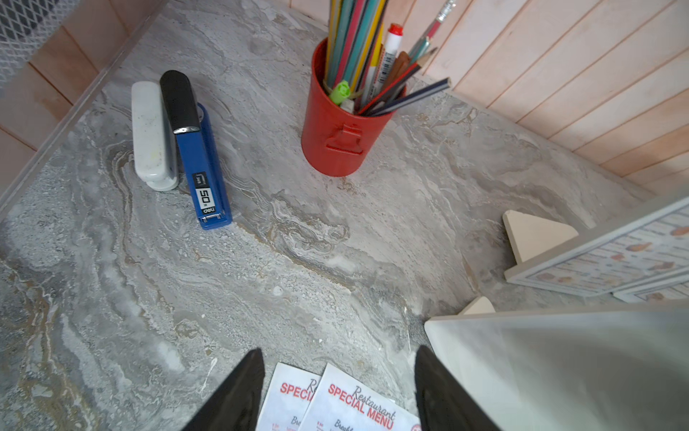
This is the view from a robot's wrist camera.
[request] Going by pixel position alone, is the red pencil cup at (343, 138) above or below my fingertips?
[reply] Above
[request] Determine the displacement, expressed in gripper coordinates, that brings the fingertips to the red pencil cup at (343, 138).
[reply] 0.5 centimeters right, then 4.7 centimeters up, then 18.9 centimeters forward
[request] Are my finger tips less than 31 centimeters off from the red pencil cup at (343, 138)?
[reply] Yes
